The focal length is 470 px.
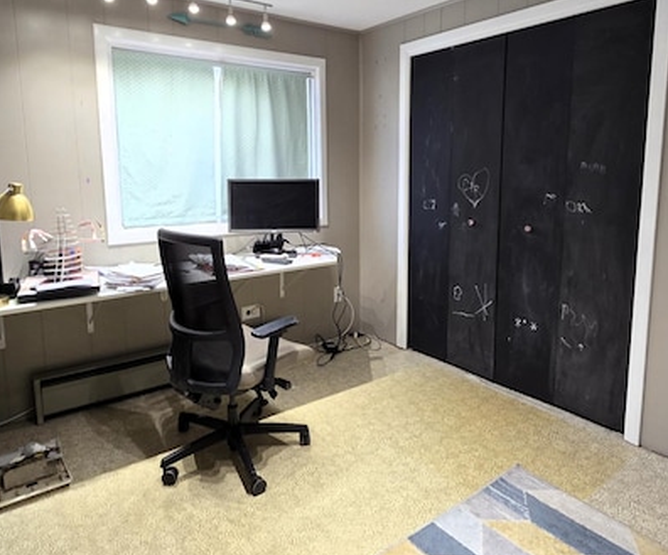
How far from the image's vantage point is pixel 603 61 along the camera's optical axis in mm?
2421

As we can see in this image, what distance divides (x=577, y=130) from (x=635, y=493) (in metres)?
1.70

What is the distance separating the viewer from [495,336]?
3.17 m

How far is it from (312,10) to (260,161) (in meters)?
1.08

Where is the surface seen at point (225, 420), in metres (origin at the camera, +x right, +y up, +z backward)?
(-0.57, -0.72, -2.45)

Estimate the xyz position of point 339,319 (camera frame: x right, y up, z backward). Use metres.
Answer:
(0.02, -0.33, -3.96)

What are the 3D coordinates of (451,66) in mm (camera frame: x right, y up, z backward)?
(743, 1376, -3028)

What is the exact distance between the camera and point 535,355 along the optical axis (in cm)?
298

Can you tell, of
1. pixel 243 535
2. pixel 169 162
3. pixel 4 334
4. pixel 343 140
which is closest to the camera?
pixel 243 535

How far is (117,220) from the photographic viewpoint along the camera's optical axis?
2.66m

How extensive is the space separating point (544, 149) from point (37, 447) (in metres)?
3.05

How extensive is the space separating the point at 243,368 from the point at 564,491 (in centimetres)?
147

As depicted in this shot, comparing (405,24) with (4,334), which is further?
(405,24)

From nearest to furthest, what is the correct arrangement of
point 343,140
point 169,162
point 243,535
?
point 243,535
point 169,162
point 343,140

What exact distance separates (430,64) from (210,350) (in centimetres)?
239

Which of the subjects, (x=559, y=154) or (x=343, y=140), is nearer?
(x=559, y=154)

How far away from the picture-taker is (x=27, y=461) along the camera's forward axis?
2172mm

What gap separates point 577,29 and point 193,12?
209 cm

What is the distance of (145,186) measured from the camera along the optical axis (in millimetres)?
2788

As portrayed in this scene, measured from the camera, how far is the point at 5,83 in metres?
2.17

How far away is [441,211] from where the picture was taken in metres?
3.28

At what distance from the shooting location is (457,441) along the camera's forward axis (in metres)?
2.57

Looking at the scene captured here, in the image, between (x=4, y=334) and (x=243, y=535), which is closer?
(x=243, y=535)
